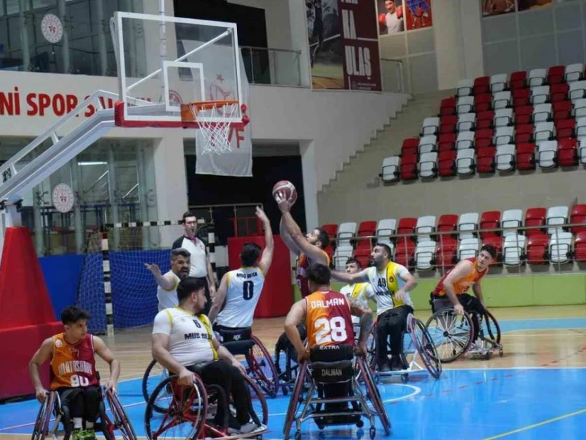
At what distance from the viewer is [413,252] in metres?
19.4

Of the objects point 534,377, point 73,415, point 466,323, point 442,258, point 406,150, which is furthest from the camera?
point 406,150

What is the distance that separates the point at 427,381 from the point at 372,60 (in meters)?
14.4

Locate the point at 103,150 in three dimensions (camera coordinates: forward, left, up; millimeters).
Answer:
(18824, 3400, 1251)

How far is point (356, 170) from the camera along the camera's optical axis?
22837mm

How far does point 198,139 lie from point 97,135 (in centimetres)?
235

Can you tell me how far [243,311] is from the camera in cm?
932

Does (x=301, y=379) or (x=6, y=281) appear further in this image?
(x=6, y=281)

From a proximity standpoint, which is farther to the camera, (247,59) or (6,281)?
(247,59)

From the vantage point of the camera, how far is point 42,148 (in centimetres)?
1798

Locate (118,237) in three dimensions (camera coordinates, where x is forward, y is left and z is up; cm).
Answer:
(1864, 310, -31)

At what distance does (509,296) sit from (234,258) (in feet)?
17.2

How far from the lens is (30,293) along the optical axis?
1091 cm

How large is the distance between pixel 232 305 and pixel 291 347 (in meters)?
0.70

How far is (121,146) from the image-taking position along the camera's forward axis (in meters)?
19.0

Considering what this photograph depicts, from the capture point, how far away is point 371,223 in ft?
68.1

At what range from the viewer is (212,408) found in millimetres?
7234

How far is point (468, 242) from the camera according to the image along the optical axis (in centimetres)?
1854

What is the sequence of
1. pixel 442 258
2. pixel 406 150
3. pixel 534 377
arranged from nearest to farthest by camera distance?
pixel 534 377
pixel 442 258
pixel 406 150

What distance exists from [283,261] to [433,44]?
8225 millimetres

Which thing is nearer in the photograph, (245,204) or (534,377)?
(534,377)

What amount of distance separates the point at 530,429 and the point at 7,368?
5.66 meters

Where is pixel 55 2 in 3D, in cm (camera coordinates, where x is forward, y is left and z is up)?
(1795, 407, 373)
